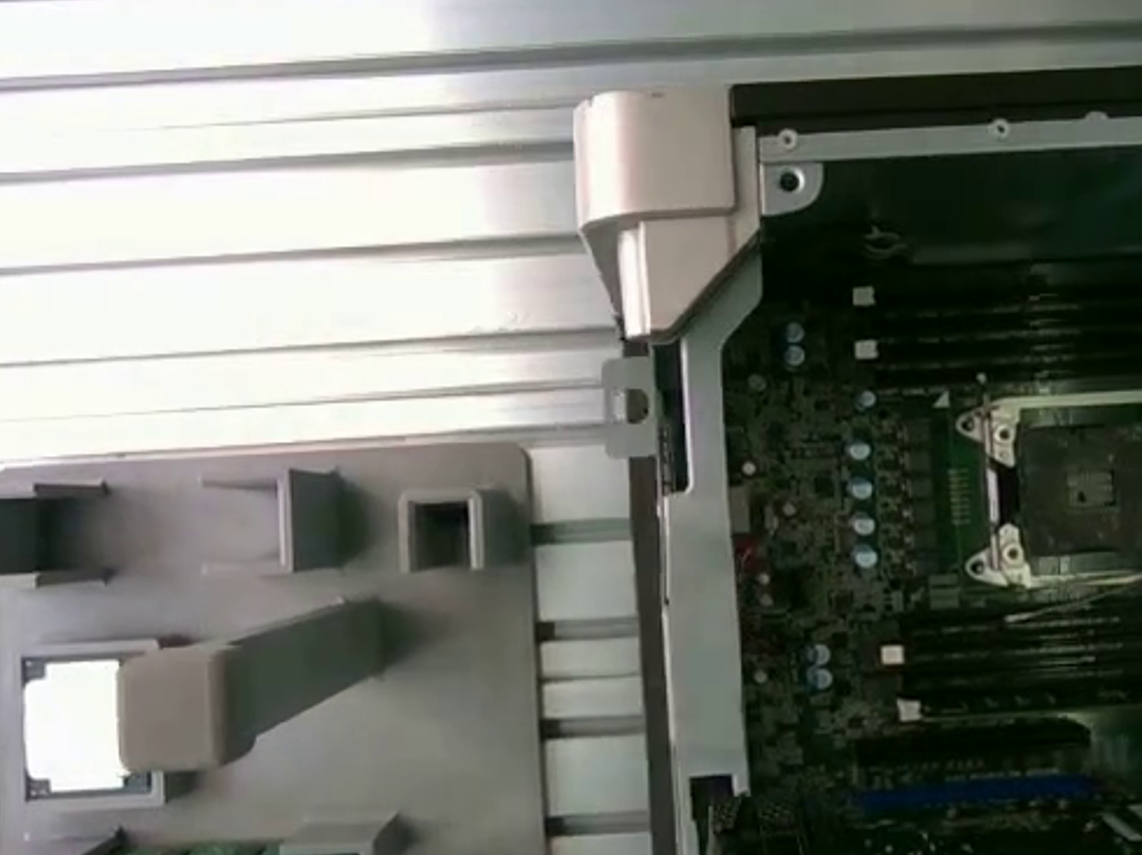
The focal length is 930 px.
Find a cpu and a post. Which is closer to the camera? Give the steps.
Cpu: pixel (75, 728), depth ≈ 35.3 cm
Post: pixel (250, 683), depth ≈ 24.9 cm
Depths: 24.9 < 35.3
Closer to the camera: post
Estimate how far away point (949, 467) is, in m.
0.36
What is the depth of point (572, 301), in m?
0.38
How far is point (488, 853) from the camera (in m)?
0.37
